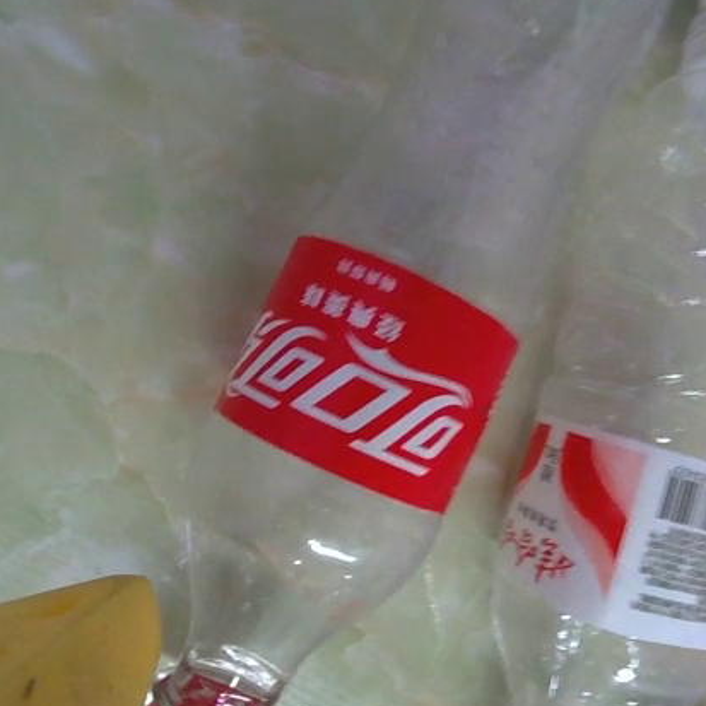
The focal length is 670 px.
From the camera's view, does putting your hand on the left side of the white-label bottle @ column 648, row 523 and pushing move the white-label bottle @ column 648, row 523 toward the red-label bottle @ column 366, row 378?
no
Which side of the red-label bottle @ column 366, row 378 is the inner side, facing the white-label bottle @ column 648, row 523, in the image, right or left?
right
